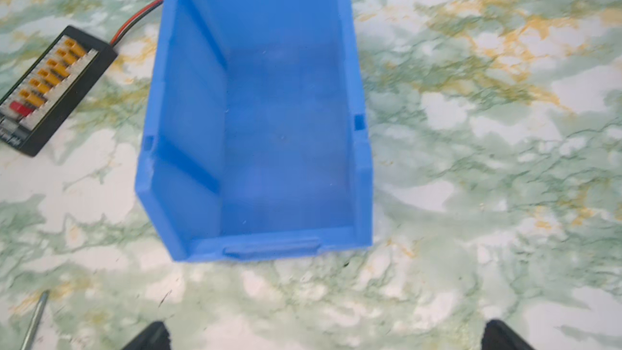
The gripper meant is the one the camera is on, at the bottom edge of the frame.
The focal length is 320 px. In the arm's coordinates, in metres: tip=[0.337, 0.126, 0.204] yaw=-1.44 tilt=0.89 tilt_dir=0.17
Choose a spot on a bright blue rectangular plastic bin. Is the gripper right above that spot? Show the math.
Bright blue rectangular plastic bin: at (256, 169)
Where the gripper would land: (319, 326)
Gap right in the image ≈ -0.061 m
Gap up in the image ≈ 0.131 m
Image right, in the arm's axes = (cos(yaw), sin(yaw)) = (cos(-1.44), sin(-1.44)) = (0.130, -0.991)
Image up, in the arm's axes = (-sin(yaw), cos(yaw)) = (0.991, 0.130)
Move = gap right × image right + gap up × image up = -0.061 × (0.130, -0.991) + 0.131 × (0.991, 0.130) = (0.122, 0.077) m
New position = tip + move = (0.337, 0.126) + (0.122, 0.077) = (0.459, 0.203) m
Length of the move = √(0.122² + 0.077²) = 0.144 m
Lined up (within 0.02 m)? 0.144 ≥ 0.02, so no
